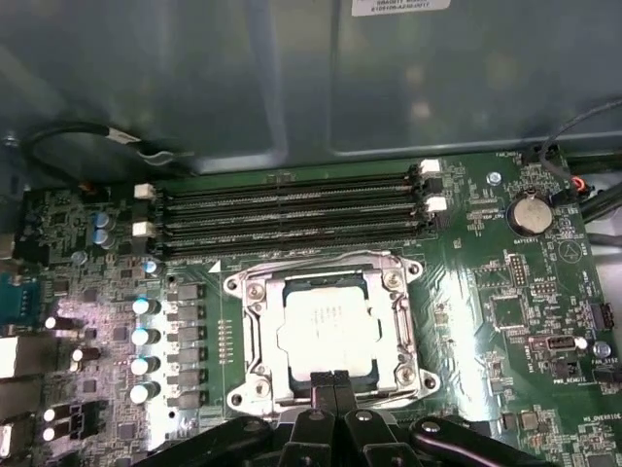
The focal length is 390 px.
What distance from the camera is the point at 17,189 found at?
0.175 metres

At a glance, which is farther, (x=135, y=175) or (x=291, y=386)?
(x=135, y=175)

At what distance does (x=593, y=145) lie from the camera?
22.2 centimetres

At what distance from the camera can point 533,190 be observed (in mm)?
205

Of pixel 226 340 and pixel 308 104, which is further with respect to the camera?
pixel 226 340

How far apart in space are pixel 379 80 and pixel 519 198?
109 millimetres

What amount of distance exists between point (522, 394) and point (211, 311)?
6.24 inches

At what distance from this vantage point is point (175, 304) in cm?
19.7

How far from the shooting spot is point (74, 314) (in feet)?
0.646

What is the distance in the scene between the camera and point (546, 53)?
0.142 metres

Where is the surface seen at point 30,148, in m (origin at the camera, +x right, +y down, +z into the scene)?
(-0.118, -0.038, 0.162)

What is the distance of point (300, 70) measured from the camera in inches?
5.57

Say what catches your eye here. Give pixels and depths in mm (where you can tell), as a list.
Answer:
- silver cpu cover (255, 332): 189 mm
- thin wire lever (321, 259)
- coin battery (532, 215): 201 mm

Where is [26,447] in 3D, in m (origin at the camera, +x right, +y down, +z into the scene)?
(-0.132, 0.098, 0.179)

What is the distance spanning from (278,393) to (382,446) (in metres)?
0.099

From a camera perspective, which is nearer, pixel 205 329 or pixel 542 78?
pixel 542 78

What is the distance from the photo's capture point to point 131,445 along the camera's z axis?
0.182 meters

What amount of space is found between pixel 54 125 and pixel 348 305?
150mm
